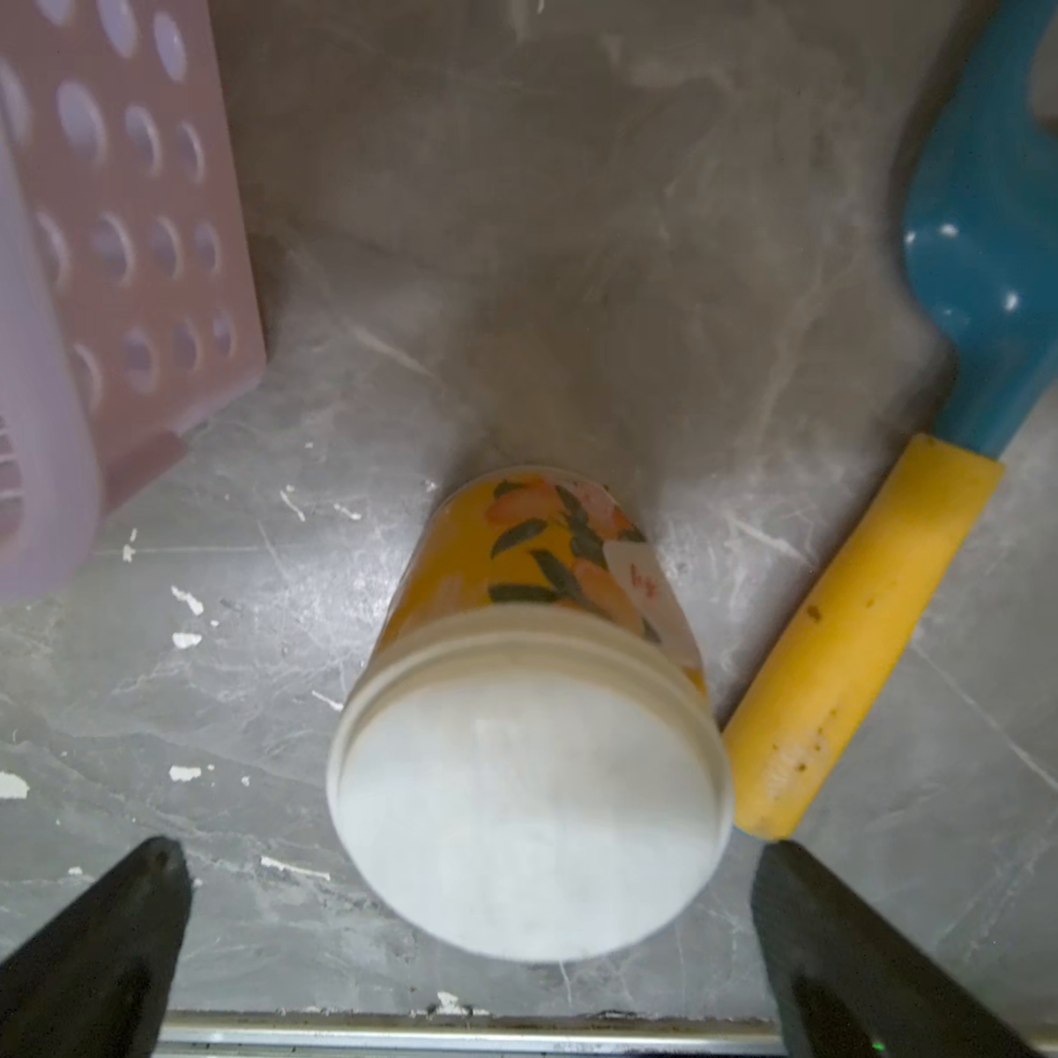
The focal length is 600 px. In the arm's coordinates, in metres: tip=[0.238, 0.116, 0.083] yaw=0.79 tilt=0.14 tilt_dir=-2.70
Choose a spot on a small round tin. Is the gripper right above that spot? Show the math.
Small round tin: pixel (528, 732)
Going straight down, the gripper lands at: (466, 829)
Error right in the image ≈ 0.009 m
Error up in the image ≈ 0.022 m
Image right, in the arm's axes = (cos(yaw), sin(yaw)) = (cos(0.79), sin(0.79)) = (0.704, 0.710)
Image up, in the arm's axes = (-sin(yaw), cos(yaw)) = (-0.710, 0.704)
Move = error right * image right + error up * image up = 0.009 * (0.704, 0.710) + 0.022 * (-0.710, 0.704) = (-0.009, 0.022) m
Goal = tip + move = (0.238, 0.116) + (-0.009, 0.022) = (0.229, 0.138) m
Distance to move = sqrt((-0.009)^2 + 0.022^2) = 0.024 m
Lined up (within 0.02 m)? 0.024 >= 0.02, so no
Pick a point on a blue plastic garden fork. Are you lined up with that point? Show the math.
Blue plastic garden fork: pixel (860, 630)
Going straight down, the gripper lands at: (466, 829)
Error right in the image ≈ 0.085 m
Error up in the image ≈ 0.011 m
Image right, in the arm's axes = (cos(yaw), sin(yaw)) = (cos(0.79), sin(0.79)) = (0.704, 0.710)
Image up, in the arm's axes = (-sin(yaw), cos(yaw)) = (-0.710, 0.704)
Move = error right * image right + error up * image up = 0.085 * (0.704, 0.710) + 0.011 * (-0.710, 0.704) = (0.052, 0.068) m
Goal = tip + move = (0.238, 0.116) + (0.052, 0.068) = (0.290, 0.184) m
Distance to move = sqrt(0.052^2 + 0.068^2) = 0.086 m
Lined up (within 0.02 m)? 0.086 >= 0.02, so no
